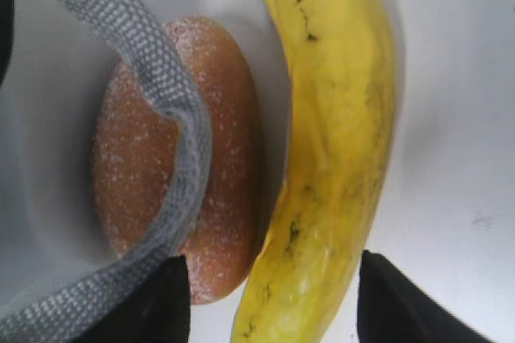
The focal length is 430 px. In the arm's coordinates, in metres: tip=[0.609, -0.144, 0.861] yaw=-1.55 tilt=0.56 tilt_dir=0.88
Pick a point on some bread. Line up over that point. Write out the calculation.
Bread: at (231, 194)
Spot straight below the gripper: (316, 257)
Gap right in the image ≈ -0.030 m
Gap up in the image ≈ 0.023 m
Image right, in the arm's axes = (cos(yaw), sin(yaw)) = (cos(-1.55), sin(-1.55)) = (0.021, -1.000)
Image up, in the arm's axes = (-sin(yaw), cos(yaw)) = (1.000, 0.021)
Move = gap right × image right + gap up × image up = -0.030 × (0.021, -1.000) + 0.023 × (1.000, 0.021) = (0.022, 0.030) m
New position = tip + move = (0.609, -0.144) + (0.022, 0.030) = (0.631, -0.114) m
Distance to move = √(0.022² + 0.030²) = 0.037 m
Lined up before the move (within 0.02 m)? 0.037 ≥ 0.02, so no
